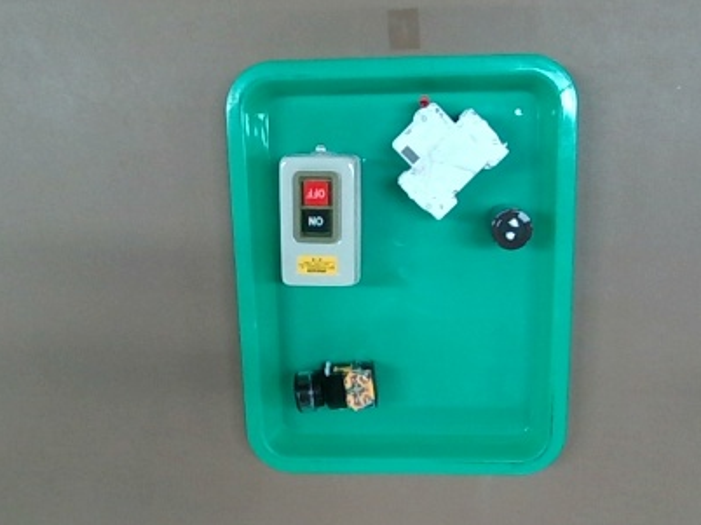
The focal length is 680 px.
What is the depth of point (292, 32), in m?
0.521
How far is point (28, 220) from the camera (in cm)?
56.7
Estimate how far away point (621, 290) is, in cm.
54.8
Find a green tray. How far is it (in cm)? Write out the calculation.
Location: (459, 320)
Endpoints: (401, 58), (401, 471)
Apparent span = 471 - 58 = 413 px
Physical span ≈ 33.1 cm
Depth = focal length · physical span / apparent span = 680 · 33.1 / 413 = 54.5 cm
